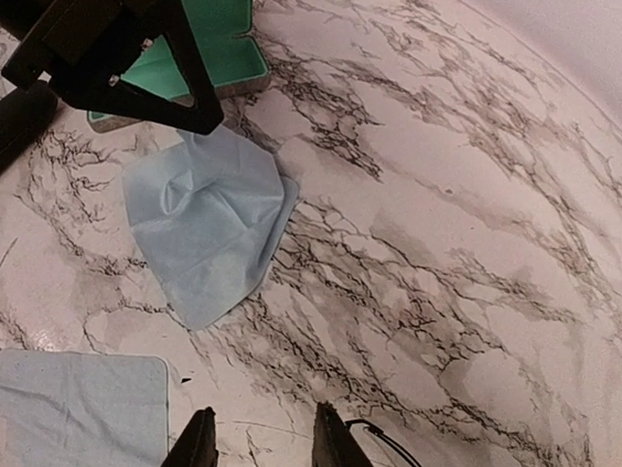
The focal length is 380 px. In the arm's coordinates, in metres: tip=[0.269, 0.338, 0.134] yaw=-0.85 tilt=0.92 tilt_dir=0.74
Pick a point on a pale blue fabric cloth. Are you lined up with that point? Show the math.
Pale blue fabric cloth: at (211, 202)
Going straight down, the gripper lands at: (268, 419)
Gap right in the image ≈ -0.038 m
Gap up in the image ≈ 0.145 m
Image right, in the arm's axes = (cos(yaw), sin(yaw)) = (cos(-0.85), sin(-0.85)) = (0.660, -0.751)
Image up, in the arm's axes = (-sin(yaw), cos(yaw)) = (0.751, 0.660)
Move = gap right * image right + gap up * image up = -0.038 * (0.660, -0.751) + 0.145 * (0.751, 0.660) = (0.084, 0.124) m
New position = tip + move = (0.269, 0.338) + (0.084, 0.124) = (0.353, 0.462) m
Distance to move = sqrt(0.084^2 + 0.124^2) = 0.150 m
Lined up (within 0.02 m)? 0.150 >= 0.02, so no
